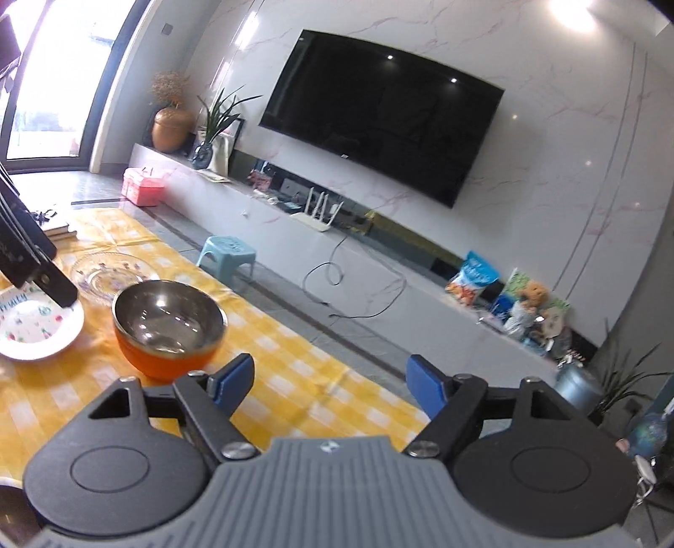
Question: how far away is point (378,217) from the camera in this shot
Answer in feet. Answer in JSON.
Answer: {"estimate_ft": 5.4}

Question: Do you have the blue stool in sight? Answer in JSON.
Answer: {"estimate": true}

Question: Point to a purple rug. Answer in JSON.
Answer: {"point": null}

